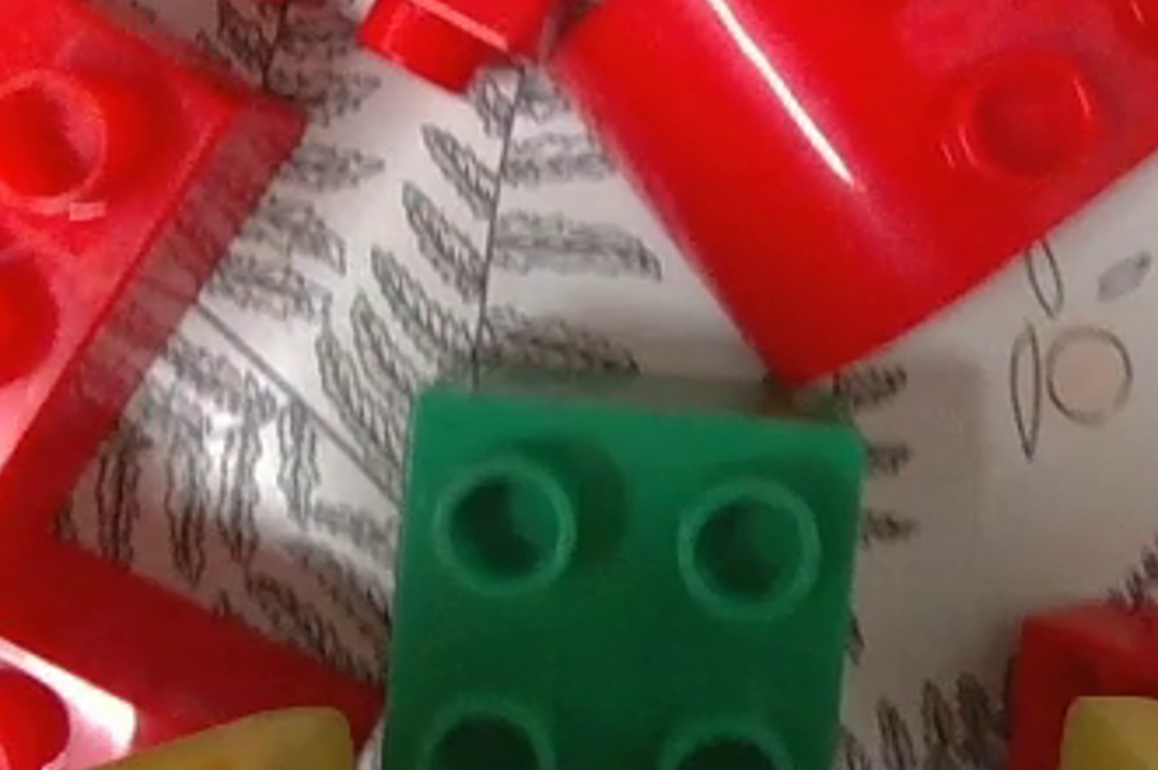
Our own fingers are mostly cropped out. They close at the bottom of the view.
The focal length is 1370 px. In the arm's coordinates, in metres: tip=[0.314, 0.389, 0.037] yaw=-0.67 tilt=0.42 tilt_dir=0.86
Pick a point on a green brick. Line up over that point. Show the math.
Green brick: at (610, 670)
Where the gripper would land: (713, 768)
Gap right in the image: about -0.007 m
Gap up in the image: about 0.007 m
Image right, in the arm's axes = (cos(yaw), sin(yaw)) = (cos(-0.67), sin(-0.67)) = (0.784, -0.621)
Image up, in the arm's axes = (-sin(yaw), cos(yaw)) = (0.621, 0.784)
Move = gap right * image right + gap up * image up = -0.007 * (0.784, -0.621) + 0.007 * (0.621, 0.784) = (-0.001, 0.010) m
Goal = tip + move = (0.314, 0.389) + (-0.001, 0.010) = (0.313, 0.399) m
Length of the move = sqrt((-0.001)^2 + 0.010^2) = 0.010 m
Lined up before moving (within 0.02 m)? 0.010 < 0.02, so yes
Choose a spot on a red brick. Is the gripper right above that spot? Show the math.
Red brick: at (5, 740)
Where the gripper would land: (713, 768)
Gap right in the image: about -0.050 m
Gap up in the image: about 0.001 m
Image right, in the arm's axes = (cos(yaw), sin(yaw)) = (cos(-0.67), sin(-0.67)) = (0.784, -0.621)
Image up, in the arm's axes = (-sin(yaw), cos(yaw)) = (0.621, 0.784)
Move = gap right * image right + gap up * image up = -0.050 * (0.784, -0.621) + 0.001 * (0.621, 0.784) = (-0.039, 0.032) m
Goal = tip + move = (0.314, 0.389) + (-0.039, 0.032) = (0.275, 0.421) m
Length of the move = sqrt((-0.039)^2 + 0.032^2) = 0.050 m
Lined up (within 0.02 m)? 0.050 >= 0.02, so no
